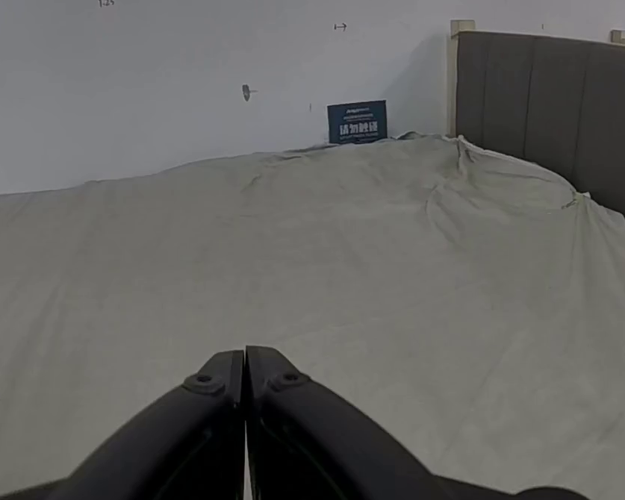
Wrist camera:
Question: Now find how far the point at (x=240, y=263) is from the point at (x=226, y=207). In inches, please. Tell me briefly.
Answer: About 8.1 inches, straight-line.

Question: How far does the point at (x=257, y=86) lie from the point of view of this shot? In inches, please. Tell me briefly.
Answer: 41.0 inches.

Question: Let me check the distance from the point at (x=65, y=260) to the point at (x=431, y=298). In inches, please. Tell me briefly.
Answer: Roughly 22.3 inches in a straight line.

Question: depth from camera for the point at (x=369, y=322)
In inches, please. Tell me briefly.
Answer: Looks like 19.8 inches.

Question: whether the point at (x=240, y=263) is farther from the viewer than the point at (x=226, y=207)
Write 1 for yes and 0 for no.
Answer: 0

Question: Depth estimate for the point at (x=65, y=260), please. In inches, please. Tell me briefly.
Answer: The depth is 24.7 inches.

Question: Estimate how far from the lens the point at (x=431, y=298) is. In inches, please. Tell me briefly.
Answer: Estimated at 21.0 inches.

